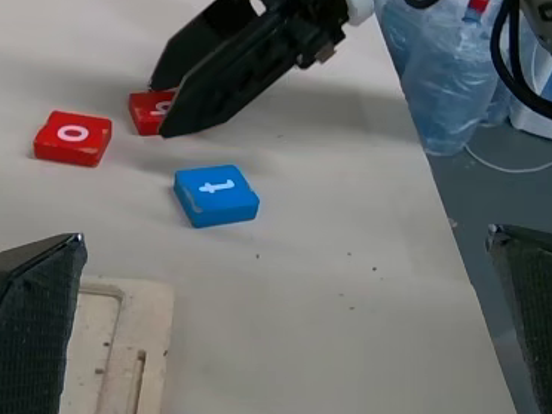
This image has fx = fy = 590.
* **larger camera distance the point at (x=242, y=49) or the point at (x=74, y=270):** The point at (x=242, y=49).
* **deeper of the point at (x=287, y=312) and the point at (x=51, y=266):** The point at (x=287, y=312).
* **the point at (x=233, y=128) depth estimate:** 32 centimeters.
